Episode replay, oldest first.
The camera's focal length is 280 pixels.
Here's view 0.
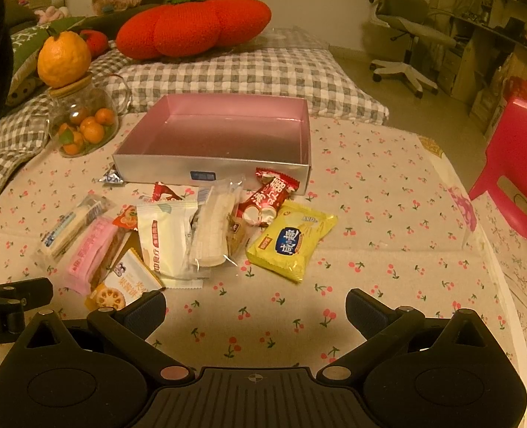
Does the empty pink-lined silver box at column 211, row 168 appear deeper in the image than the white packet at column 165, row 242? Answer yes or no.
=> yes
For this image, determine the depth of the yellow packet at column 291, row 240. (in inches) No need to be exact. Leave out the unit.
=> 10
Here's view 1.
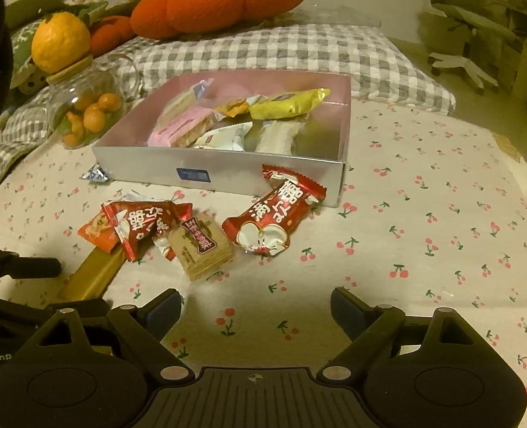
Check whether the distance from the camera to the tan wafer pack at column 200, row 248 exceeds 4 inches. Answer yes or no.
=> yes
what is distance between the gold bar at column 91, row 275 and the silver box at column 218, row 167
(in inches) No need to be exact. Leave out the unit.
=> 5
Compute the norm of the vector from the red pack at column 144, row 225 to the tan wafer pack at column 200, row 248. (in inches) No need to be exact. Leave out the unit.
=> 2
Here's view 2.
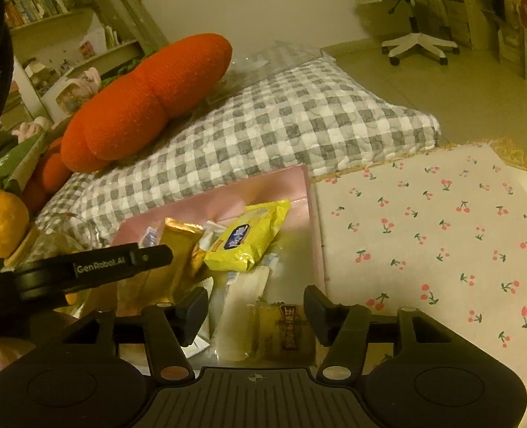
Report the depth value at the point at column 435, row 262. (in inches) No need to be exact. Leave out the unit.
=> 7
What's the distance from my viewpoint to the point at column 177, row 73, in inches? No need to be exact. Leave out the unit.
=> 13
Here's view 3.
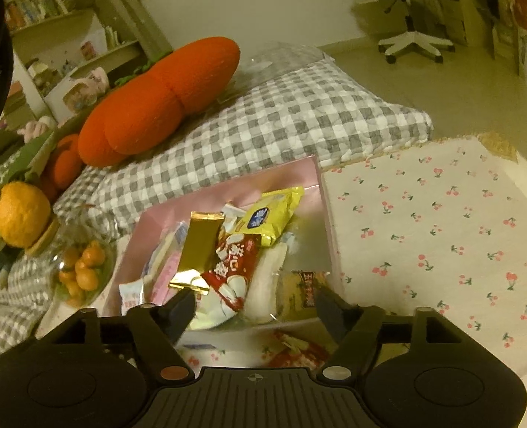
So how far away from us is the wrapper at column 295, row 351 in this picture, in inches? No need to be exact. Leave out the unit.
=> 7
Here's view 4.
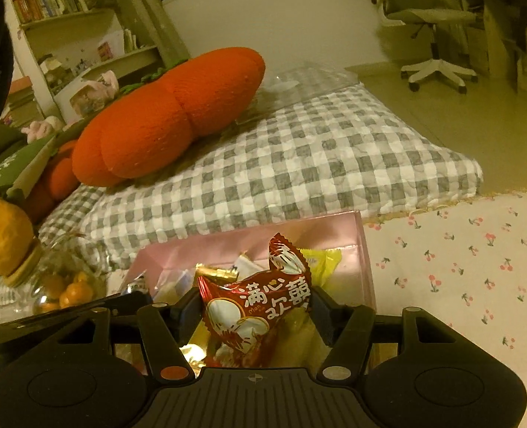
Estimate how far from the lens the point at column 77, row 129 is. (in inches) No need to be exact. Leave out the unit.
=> 28
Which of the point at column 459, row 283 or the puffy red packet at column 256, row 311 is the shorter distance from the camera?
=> puffy red packet at column 256, row 311
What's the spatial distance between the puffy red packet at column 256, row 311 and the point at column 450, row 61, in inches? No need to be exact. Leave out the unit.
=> 88
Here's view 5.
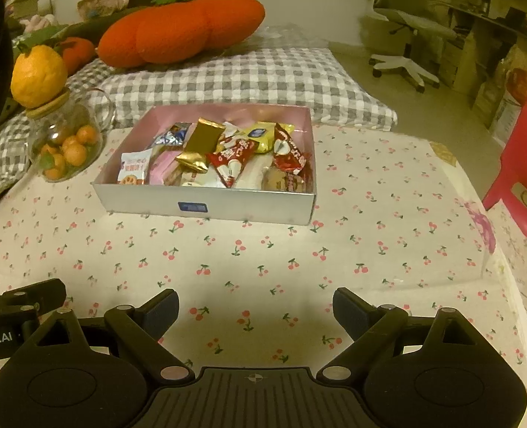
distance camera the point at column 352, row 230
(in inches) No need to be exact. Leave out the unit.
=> 11
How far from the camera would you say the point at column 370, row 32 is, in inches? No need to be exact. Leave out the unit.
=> 68
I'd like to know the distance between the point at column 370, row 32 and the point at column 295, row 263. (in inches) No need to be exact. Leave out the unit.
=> 88
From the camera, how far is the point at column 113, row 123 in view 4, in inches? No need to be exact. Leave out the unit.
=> 13
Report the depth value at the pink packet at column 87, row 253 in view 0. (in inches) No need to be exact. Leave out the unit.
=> 9
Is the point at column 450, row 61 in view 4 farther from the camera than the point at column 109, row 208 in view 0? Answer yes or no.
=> yes
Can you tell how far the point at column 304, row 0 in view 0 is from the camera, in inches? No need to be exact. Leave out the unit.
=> 65
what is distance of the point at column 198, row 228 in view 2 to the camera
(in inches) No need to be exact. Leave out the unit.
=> 12
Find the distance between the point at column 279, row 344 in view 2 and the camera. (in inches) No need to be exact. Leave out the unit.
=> 6
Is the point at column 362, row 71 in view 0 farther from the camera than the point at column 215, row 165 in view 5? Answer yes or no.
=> yes
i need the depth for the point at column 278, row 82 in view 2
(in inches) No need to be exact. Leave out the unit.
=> 16
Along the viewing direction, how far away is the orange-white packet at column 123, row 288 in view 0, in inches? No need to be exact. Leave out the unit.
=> 9
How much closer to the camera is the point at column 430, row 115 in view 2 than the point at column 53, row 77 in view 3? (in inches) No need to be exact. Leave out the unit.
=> 33
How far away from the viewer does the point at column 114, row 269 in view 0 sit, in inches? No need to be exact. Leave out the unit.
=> 9
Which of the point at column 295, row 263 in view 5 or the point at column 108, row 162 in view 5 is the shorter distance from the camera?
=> point at column 295, row 263 in view 5
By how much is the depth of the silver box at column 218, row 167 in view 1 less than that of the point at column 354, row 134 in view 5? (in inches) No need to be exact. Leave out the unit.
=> 8
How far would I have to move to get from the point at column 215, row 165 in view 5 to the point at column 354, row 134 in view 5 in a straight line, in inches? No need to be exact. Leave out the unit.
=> 10
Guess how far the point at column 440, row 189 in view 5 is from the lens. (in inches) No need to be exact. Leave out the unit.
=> 13
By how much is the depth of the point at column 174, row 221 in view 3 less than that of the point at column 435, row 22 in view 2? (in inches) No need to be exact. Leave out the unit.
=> 39
